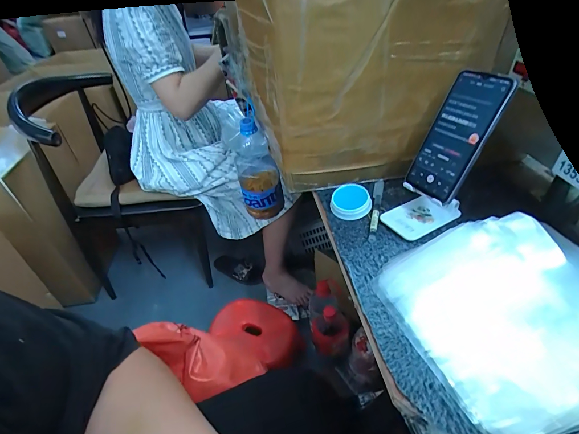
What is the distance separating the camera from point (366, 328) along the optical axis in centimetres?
36.0

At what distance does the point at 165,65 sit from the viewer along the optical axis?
803 mm

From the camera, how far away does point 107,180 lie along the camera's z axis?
107.0 cm

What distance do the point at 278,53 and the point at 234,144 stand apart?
23.91 inches

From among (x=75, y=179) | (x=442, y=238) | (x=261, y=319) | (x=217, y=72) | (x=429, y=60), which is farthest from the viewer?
(x=75, y=179)

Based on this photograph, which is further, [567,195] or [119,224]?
[119,224]

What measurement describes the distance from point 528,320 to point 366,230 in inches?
8.35

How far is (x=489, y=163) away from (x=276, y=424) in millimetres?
539

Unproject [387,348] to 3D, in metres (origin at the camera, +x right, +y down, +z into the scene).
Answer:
(0.103, 0.137, 0.337)

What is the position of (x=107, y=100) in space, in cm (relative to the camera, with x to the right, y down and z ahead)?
(-85.5, -54.7, 151.4)

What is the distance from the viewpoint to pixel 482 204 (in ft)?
1.608

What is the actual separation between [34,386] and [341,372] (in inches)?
30.86

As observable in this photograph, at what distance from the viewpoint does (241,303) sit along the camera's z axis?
1011 millimetres

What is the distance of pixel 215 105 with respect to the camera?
1.195 meters

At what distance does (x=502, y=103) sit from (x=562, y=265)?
0.192 metres

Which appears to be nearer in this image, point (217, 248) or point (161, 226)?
point (161, 226)

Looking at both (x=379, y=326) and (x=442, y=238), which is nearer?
(x=379, y=326)

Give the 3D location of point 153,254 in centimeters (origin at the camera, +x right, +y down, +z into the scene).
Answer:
(-47.3, 13.0, 112.1)

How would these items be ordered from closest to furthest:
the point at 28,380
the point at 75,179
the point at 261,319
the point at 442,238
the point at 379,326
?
1. the point at 28,380
2. the point at 379,326
3. the point at 442,238
4. the point at 261,319
5. the point at 75,179

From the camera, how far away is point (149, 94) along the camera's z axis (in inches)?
36.87

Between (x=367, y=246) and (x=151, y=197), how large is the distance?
79.2 centimetres

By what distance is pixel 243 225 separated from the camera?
1055 mm

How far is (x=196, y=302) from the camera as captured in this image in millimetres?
1265
